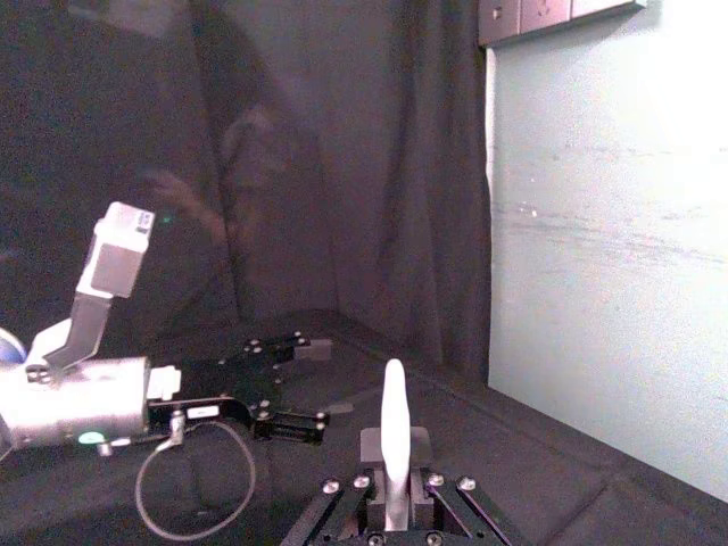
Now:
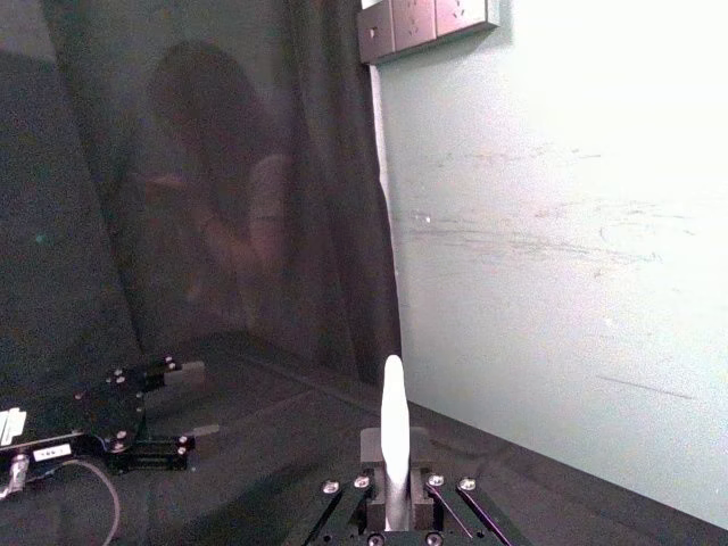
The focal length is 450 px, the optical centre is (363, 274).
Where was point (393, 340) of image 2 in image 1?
[481, 332]
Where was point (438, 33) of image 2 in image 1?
[573, 15]
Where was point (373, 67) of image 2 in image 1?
[490, 50]
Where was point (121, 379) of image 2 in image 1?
[258, 349]
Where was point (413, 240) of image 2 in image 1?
[515, 233]
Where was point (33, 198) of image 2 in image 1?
[161, 167]
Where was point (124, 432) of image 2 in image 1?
[267, 402]
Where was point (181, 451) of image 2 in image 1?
[320, 426]
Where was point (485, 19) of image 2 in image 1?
[631, 0]
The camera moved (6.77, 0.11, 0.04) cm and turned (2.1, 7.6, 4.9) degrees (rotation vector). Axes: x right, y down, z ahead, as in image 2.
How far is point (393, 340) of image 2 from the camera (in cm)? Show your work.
Same point in image 1: (481, 332)
Lens distortion: small
With the camera's turn undone = (481, 332) rotated by (-2.1, -7.6, -4.9) degrees = (425, 340)
Disparity in x = 425 - 393 = 32 px
Pixels from centre = 425 - 363 = 62 px
Depth = (focal length * move right - pixels from centre * move ahead) / disparity = (450 * 6.77 - 62 * 0.04) / 32 = (3046.5 - 2.48) / 32 = 3044.02 / 32 = 95.1 cm
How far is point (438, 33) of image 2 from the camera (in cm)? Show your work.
Same point in image 1: (573, 15)
Lens distortion: small
With the camera's turn undone = (573, 15) rotated by (-2.1, -7.6, -4.9) degrees = (481, 35)
Disparity in x = 481 - 438 = 43 px
Pixels from centre = 481 - 363 = 118 px
Depth = (focal length * move right - pixels from centre * move ahead) / disparity = (450 * 6.77 - 118 * 0.04) / 43 = (3046.5 - 4.72) / 43 = 3041.78 / 43 = 70.7 cm
